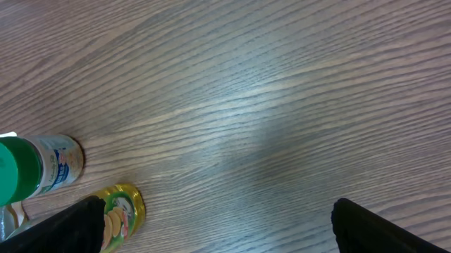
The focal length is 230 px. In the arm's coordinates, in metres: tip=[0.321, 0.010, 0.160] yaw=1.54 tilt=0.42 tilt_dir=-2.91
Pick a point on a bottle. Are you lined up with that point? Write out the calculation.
Bottle: at (41, 159)
Where the gripper would land: (240, 152)
Offset right in the image ≈ -0.199 m
Offset up in the image ≈ -0.004 m
Image right, in the arm's axes = (cos(yaw), sin(yaw)) = (cos(1.54), sin(1.54)) = (0.031, 1.000)
Image up, in the arm's axes = (-sin(yaw), cos(yaw)) = (-1.000, 0.031)
Move = offset right × image right + offset up × image up = -0.199 × (0.031, 1.000) + (-0.004) × (-1.000, 0.031) = (-0.002, -0.199) m
Target = tip + move = (0.321, 0.010) + (-0.002, -0.199) = (0.319, -0.189) m
Length of the move = √((-0.002)² + (-0.199)²) = 0.199 m
Lined up (within 0.02 m)? 0.199 ≥ 0.02, so no
